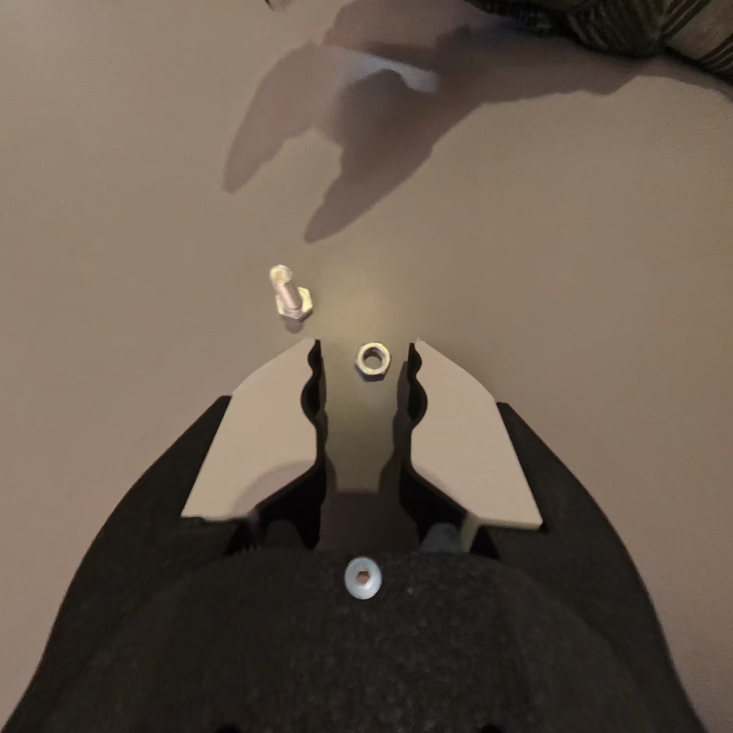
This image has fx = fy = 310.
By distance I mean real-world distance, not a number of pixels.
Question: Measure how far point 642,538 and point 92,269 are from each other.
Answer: roughly 31.1 centimeters

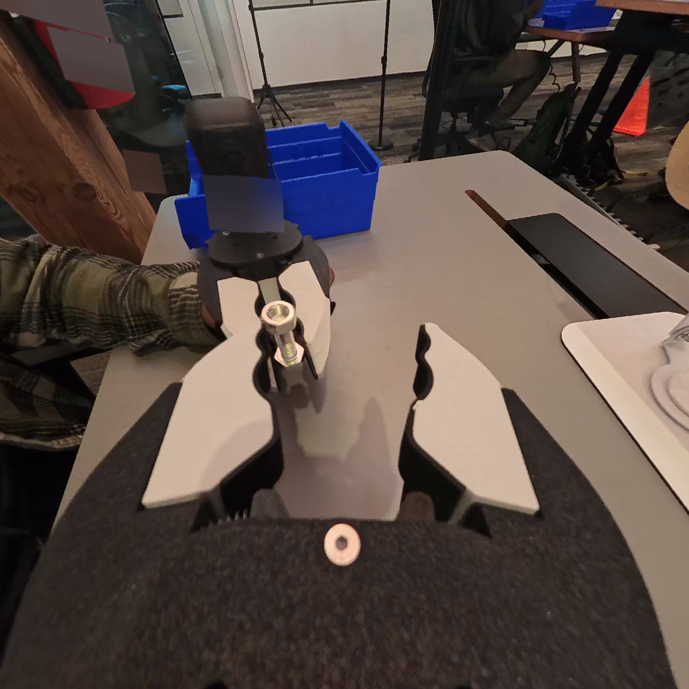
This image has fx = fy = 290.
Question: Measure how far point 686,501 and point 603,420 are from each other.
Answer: roughly 7.4 centimeters

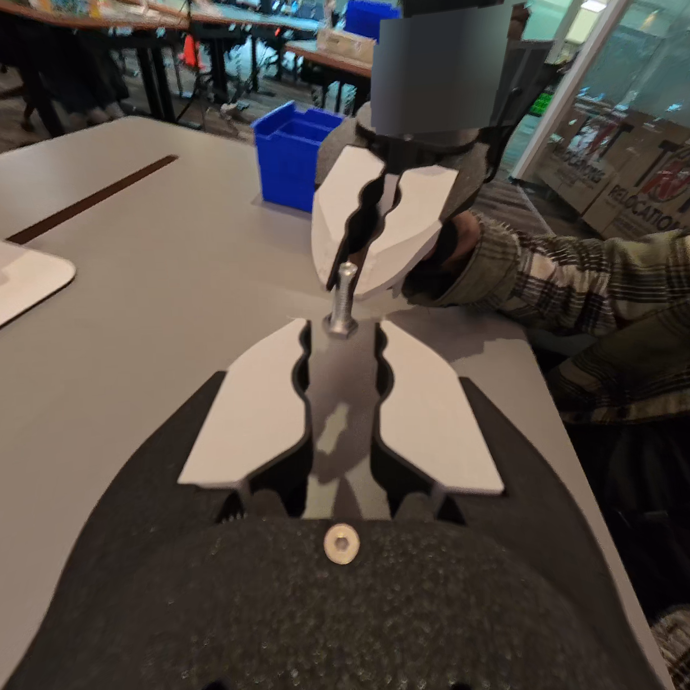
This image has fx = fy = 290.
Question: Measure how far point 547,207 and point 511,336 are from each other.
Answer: roughly 382.8 centimeters

